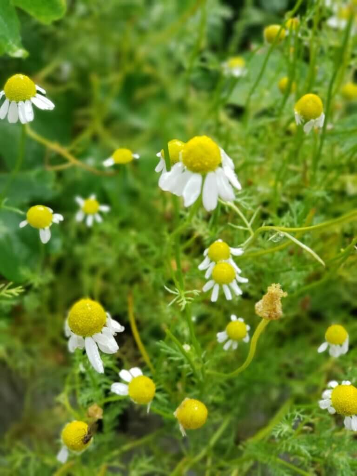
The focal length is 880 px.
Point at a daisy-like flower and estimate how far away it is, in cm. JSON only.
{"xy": [200, 173], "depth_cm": 16.8}
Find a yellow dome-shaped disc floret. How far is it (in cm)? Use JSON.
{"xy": [201, 155], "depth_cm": 16.7}
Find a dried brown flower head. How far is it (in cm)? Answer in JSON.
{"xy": [271, 303], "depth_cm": 18.1}
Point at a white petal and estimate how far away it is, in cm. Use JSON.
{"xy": [210, 192], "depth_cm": 16.8}
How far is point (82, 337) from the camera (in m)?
0.18
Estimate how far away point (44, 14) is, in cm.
23.5
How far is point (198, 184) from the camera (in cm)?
16.8
